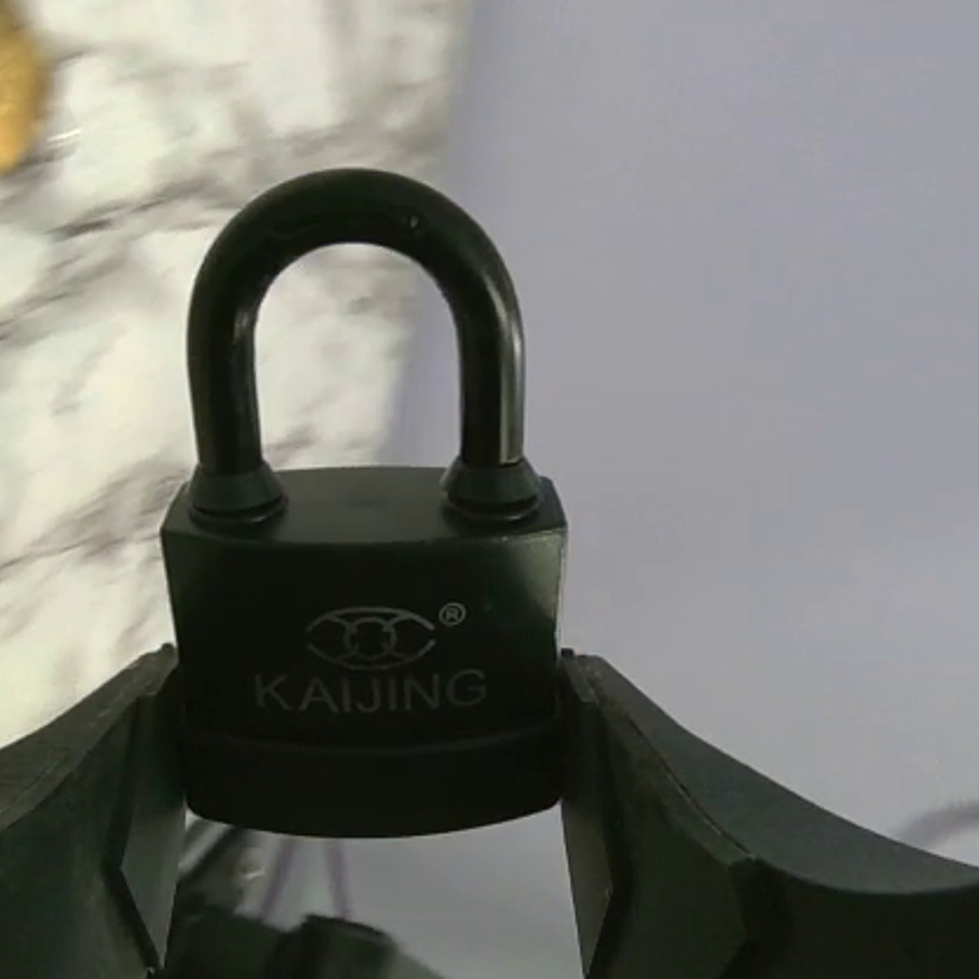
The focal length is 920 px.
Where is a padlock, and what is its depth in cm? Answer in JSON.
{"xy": [367, 606], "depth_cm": 11.6}
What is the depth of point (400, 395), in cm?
70.6
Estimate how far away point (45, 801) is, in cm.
8.8
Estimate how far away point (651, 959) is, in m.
0.094
